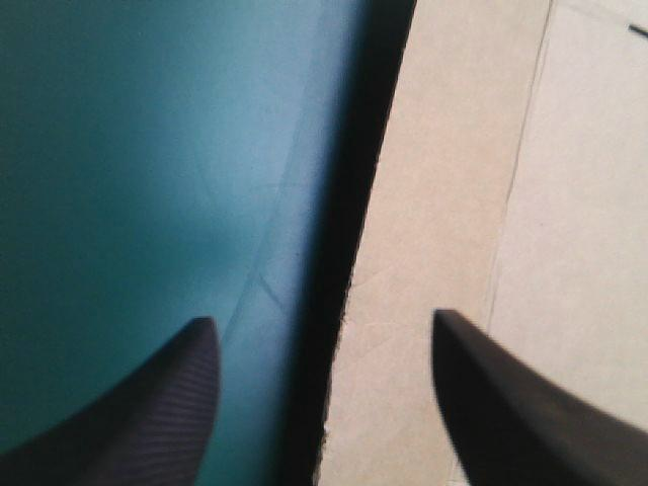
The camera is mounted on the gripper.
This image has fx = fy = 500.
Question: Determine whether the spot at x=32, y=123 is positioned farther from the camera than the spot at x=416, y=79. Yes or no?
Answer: No

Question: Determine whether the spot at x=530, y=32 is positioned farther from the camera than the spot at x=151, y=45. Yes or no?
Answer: Yes

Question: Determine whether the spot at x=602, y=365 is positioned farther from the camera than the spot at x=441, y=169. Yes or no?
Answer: Yes

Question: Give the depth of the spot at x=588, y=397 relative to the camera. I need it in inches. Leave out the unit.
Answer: 12.1

